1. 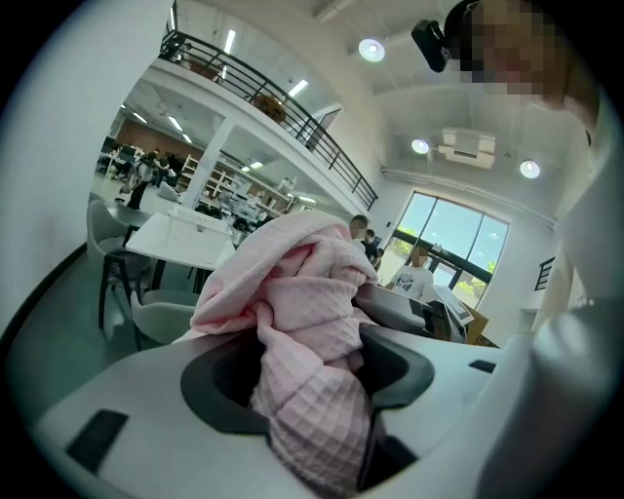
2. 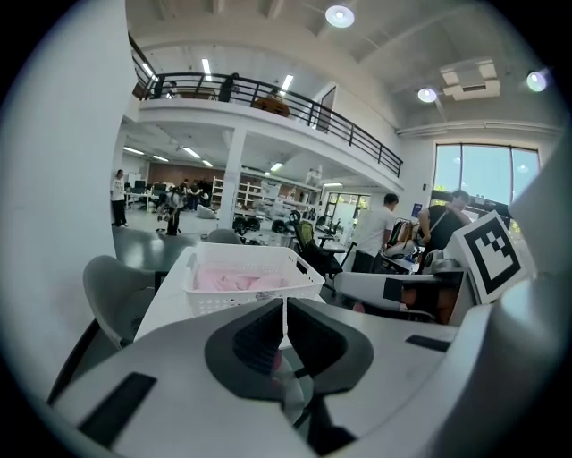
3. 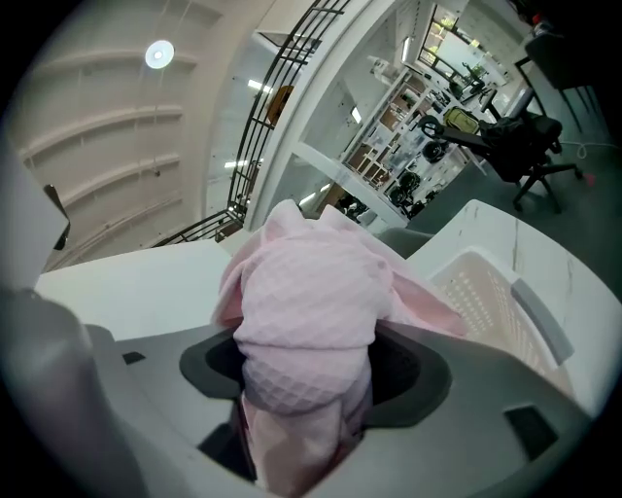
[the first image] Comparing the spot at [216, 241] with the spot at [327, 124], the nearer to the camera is the spot at [216, 241].
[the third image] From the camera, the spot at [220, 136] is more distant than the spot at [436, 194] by 1.9 m.
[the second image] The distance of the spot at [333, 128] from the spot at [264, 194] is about 2.4 m.
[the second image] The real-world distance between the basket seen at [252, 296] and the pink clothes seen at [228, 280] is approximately 0.2 m.
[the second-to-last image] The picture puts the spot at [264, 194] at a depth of 2.8 m.
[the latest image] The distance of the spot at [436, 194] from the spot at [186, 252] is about 3.4 m.
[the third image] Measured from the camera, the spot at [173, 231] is 4.5 m away.
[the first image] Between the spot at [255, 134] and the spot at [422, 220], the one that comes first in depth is the spot at [255, 134].
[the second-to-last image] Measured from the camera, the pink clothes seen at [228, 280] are 0.4 m away.
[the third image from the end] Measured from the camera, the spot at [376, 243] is 4.9 m away.
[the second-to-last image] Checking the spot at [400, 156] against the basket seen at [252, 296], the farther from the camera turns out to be the spot at [400, 156].
